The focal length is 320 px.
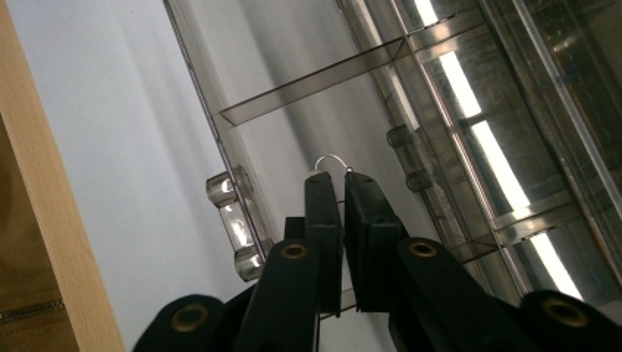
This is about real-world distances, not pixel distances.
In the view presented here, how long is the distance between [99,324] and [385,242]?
206 millimetres

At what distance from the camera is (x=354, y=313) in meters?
0.180

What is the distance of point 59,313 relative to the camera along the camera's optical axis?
202 mm

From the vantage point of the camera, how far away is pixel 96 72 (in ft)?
0.621

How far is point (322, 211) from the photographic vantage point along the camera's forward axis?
0.082 m

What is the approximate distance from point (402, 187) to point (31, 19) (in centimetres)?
24.4

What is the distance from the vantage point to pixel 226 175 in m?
0.099

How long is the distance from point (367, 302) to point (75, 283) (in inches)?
8.00

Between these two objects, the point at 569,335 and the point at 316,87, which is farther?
the point at 316,87

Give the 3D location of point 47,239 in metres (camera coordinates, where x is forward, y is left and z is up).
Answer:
(0.199, 0.165, -0.040)

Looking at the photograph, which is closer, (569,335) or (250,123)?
(569,335)

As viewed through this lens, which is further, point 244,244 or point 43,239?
point 43,239

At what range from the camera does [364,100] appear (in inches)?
7.47

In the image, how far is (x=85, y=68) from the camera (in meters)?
0.189

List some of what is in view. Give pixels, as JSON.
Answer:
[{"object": "little clear hinge barrels", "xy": [233, 220]}]

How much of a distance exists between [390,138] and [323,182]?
0.271 feet

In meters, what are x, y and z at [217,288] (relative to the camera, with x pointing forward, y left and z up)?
(0.180, 0.052, -0.064)

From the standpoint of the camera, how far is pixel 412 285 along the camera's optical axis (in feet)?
0.198
